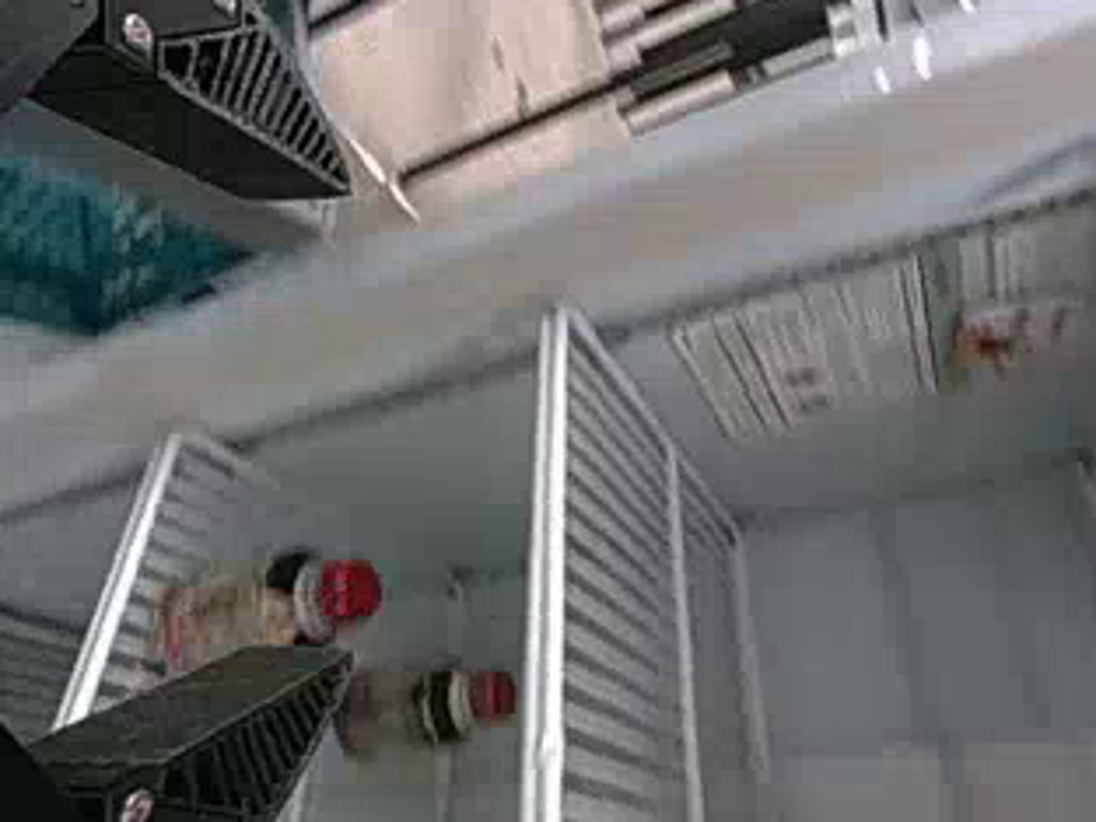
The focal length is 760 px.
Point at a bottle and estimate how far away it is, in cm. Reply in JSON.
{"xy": [428, 708], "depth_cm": 51.8}
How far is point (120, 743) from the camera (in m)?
0.12
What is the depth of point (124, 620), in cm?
42.6
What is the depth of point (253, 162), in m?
0.15
